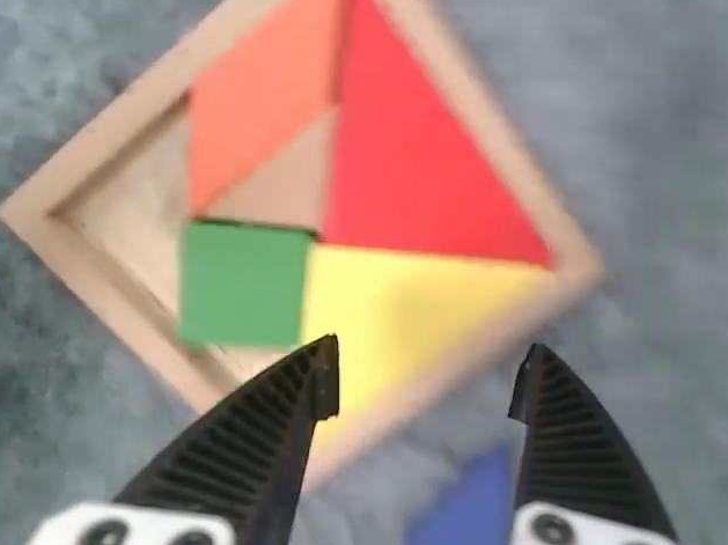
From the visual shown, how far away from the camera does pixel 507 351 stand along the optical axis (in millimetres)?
175

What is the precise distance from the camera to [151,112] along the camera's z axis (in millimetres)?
136

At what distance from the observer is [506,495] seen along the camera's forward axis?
181 millimetres

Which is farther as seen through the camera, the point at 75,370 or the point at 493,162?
the point at 75,370

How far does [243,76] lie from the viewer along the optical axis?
0.135 meters

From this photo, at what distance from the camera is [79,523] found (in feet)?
0.237

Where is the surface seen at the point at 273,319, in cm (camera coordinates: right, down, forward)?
(-2.7, 1.4, 15.5)

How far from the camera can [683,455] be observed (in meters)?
0.186

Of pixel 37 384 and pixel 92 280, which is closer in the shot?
pixel 92 280

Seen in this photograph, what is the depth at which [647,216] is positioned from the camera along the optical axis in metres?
0.165

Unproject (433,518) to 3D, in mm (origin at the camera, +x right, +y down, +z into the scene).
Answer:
(24, 87, 187)

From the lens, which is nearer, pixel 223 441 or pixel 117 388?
pixel 223 441

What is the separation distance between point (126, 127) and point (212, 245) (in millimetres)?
38

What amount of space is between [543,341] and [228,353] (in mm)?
102

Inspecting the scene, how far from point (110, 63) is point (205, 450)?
10.8cm

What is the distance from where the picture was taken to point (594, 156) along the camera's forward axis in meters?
0.159

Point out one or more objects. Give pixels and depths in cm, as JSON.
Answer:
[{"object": "small tan triangle", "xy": [282, 184], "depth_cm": 14.2}]

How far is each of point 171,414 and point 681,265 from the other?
17.2 cm
